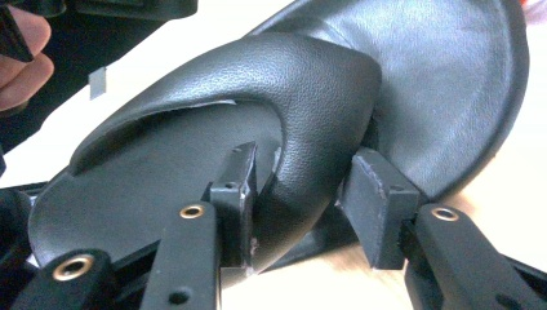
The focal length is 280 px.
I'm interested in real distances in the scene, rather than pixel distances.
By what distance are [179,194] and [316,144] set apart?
7.5cm

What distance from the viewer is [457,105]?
10.1 centimetres

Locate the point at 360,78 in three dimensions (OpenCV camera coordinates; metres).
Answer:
(0.029, -0.025, 0.093)

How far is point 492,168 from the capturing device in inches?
5.96

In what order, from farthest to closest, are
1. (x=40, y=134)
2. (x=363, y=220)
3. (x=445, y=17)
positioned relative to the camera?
1. (x=40, y=134)
2. (x=445, y=17)
3. (x=363, y=220)

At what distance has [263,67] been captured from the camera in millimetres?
87

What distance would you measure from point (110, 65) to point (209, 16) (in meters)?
0.124

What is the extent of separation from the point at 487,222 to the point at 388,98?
0.087 metres

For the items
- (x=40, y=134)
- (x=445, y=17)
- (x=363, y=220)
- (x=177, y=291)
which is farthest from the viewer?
(x=40, y=134)

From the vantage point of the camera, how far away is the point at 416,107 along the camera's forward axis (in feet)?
0.363

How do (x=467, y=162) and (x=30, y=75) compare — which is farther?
(x=30, y=75)

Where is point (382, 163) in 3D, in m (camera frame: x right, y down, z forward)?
(0.033, 0.003, 0.085)

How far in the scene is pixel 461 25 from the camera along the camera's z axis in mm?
104

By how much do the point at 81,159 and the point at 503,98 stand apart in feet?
0.553

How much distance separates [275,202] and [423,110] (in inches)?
2.69

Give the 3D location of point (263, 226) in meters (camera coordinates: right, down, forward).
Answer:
(-0.003, 0.024, 0.093)

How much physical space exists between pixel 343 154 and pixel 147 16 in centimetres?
8.2

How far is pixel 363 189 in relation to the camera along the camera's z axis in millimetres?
84

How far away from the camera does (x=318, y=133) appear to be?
0.088 meters

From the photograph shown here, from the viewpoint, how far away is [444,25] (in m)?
0.107

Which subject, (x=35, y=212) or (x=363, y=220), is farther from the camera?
(x=35, y=212)

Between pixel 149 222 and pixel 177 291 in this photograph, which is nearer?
pixel 177 291

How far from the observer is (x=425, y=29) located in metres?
0.112
